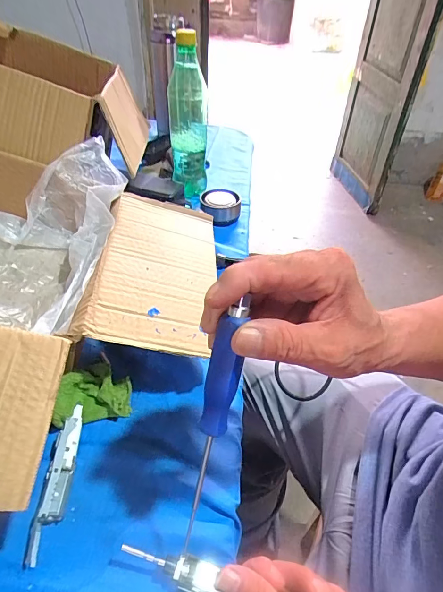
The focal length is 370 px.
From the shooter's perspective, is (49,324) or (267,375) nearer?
(49,324)

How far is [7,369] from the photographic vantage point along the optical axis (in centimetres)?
27.3

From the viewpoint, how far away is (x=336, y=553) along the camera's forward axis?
345 mm

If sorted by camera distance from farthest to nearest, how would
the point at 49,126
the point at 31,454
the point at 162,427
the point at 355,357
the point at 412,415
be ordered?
1. the point at 49,126
2. the point at 412,415
3. the point at 162,427
4. the point at 31,454
5. the point at 355,357

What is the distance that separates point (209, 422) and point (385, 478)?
0.882 feet

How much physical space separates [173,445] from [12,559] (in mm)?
141

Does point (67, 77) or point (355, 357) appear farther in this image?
point (67, 77)

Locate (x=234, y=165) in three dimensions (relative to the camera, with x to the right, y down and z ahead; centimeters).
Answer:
(2.7, -26.7, 78.4)

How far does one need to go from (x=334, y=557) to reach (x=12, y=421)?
12.40 inches

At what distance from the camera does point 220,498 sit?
0.30 m

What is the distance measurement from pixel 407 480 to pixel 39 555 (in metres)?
0.33

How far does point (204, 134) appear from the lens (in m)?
0.64

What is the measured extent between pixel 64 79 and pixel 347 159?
5.058 ft

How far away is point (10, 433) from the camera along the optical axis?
0.833 ft

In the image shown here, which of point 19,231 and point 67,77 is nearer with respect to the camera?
point 19,231

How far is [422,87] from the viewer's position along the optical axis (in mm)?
1563

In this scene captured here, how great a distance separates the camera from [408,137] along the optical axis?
1.78m

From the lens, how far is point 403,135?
5.727 feet

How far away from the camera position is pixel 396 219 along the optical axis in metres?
1.80

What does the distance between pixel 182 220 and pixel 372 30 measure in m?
1.55

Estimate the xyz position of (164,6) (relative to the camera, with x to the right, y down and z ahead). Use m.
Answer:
(-0.244, -1.240, 1.685)

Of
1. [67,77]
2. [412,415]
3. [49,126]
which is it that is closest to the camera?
[412,415]

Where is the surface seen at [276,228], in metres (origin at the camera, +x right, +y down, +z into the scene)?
(0.250, -0.300, 1.708)
